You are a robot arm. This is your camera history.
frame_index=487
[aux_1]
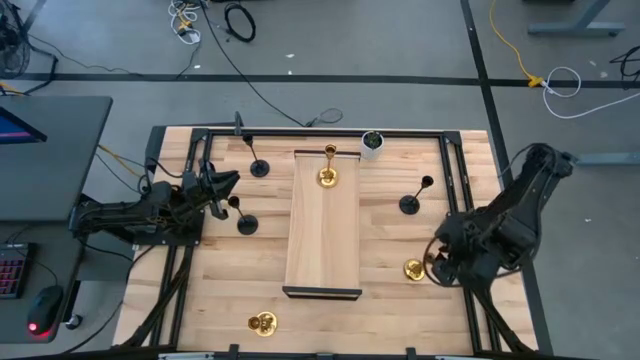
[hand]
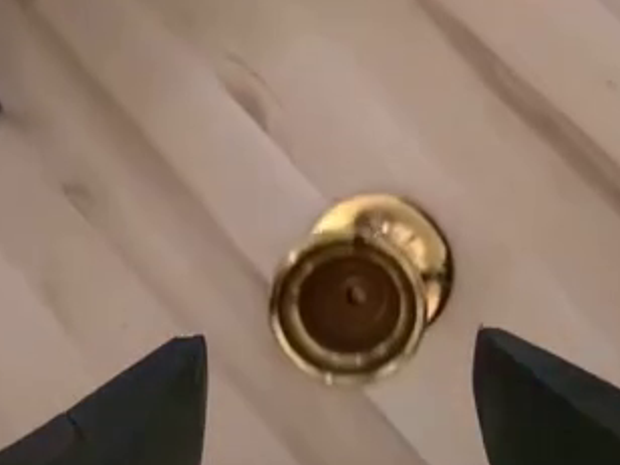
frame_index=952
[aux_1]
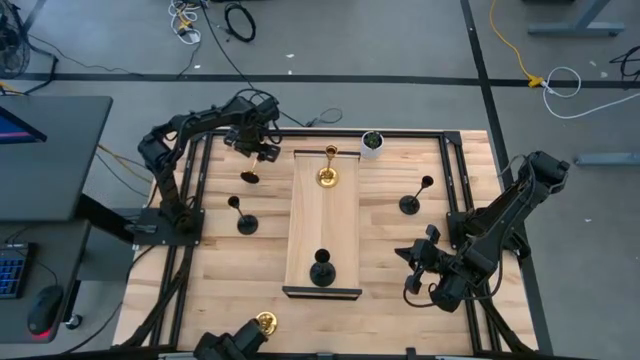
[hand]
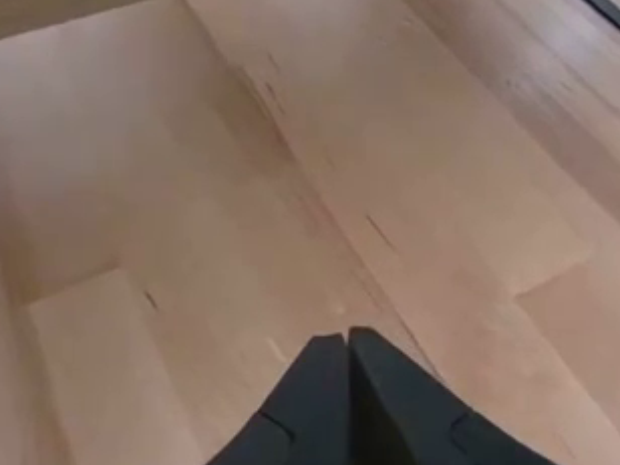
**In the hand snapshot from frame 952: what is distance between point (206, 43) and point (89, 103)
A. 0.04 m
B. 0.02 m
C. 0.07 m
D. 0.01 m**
C.

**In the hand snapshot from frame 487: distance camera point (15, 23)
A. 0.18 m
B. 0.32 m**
B.

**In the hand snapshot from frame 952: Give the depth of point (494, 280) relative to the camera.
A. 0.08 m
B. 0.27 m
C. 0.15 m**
B.

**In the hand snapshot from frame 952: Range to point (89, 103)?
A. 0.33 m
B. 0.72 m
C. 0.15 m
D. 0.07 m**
A.

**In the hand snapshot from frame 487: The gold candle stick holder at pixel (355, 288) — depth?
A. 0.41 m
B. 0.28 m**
B.

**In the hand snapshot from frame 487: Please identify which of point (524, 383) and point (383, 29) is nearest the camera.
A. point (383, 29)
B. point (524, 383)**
B.

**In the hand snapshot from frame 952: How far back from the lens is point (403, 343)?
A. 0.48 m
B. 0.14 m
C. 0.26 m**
C.

